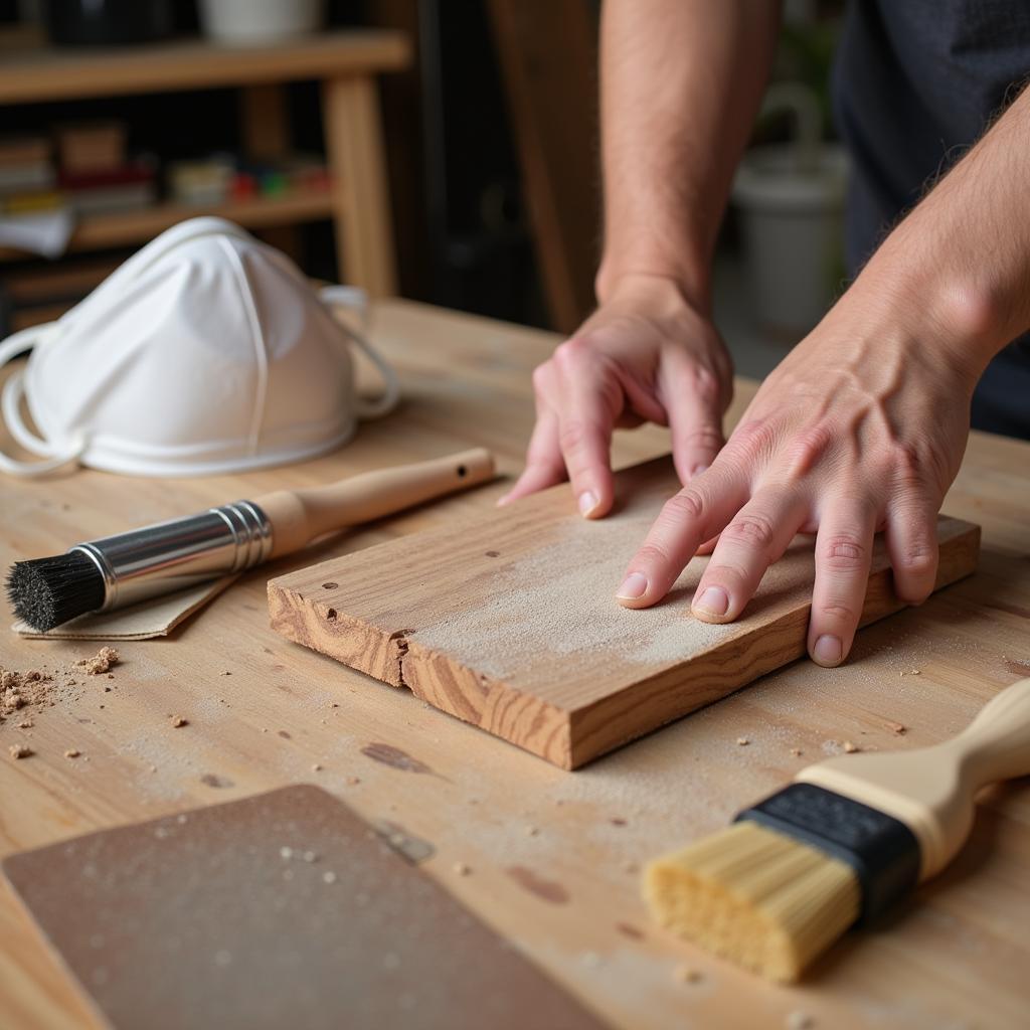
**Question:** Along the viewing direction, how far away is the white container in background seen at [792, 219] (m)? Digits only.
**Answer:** 2.59

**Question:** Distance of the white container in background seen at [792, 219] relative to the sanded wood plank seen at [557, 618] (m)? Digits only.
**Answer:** 1.99

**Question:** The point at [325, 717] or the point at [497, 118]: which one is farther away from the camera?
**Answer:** point at [497, 118]

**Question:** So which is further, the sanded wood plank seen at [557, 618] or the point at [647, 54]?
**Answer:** point at [647, 54]

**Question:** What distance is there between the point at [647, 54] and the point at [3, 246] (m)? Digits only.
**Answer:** 0.87

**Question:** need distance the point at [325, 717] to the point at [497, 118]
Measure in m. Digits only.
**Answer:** 1.60

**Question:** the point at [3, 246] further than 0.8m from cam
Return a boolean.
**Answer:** True

